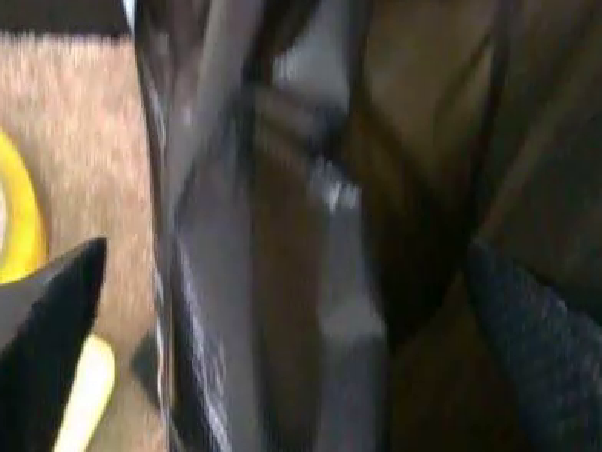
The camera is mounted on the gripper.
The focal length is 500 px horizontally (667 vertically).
<question>Camera distance of pixel (28,326)?</question>
<answer>0.08m</answer>
<question>how far away is pixel (51,194) from the camera in this shot</question>
<answer>0.34m</answer>
<question>Give an estimate of the distance between pixel (108,37) and pixel (123,343).</question>
<answer>0.18m</answer>
<question>How far is pixel (99,180) located from pixel (103,402)?</question>
<answer>0.13m</answer>
